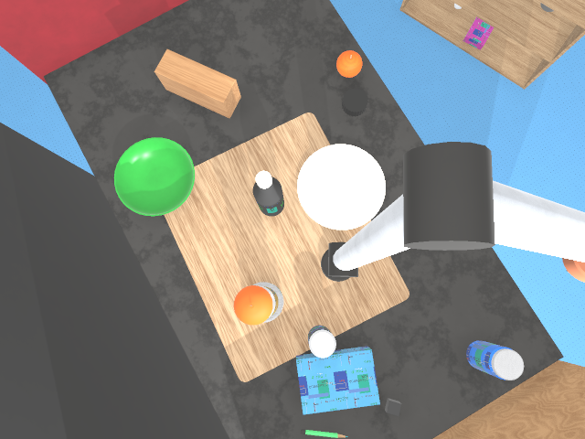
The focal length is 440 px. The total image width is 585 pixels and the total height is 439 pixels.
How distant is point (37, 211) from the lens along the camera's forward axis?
112.1 cm

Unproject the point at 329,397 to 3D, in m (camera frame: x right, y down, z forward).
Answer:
(0.076, 0.365, 0.902)

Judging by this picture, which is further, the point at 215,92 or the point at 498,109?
the point at 498,109

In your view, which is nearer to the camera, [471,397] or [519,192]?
[519,192]

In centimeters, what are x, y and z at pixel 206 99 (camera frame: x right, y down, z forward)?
(-19.9, -27.7, 101.3)

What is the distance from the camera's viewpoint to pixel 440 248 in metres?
0.321

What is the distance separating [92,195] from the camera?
62.83 inches

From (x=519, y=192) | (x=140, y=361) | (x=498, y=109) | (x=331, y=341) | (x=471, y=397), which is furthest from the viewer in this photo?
(x=498, y=109)

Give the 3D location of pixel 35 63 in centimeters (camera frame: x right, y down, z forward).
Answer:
(-61.4, -37.2, 104.9)

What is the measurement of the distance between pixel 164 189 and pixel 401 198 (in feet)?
2.601

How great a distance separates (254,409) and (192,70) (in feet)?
2.507

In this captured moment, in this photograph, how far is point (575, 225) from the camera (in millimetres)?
370

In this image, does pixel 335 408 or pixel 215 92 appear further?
pixel 215 92

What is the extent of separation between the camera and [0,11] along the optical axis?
0.883 m

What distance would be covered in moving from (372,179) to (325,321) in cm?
34.3

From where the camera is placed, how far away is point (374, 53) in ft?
6.467

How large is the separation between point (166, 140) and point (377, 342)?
2.168 feet

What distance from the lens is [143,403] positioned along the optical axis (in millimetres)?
1104

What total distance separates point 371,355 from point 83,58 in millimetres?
992

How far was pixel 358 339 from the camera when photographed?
0.980 meters

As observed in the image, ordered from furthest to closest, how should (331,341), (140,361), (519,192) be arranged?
(140,361) > (331,341) > (519,192)

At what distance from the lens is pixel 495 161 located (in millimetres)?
1879

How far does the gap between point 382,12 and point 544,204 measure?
191.0 cm
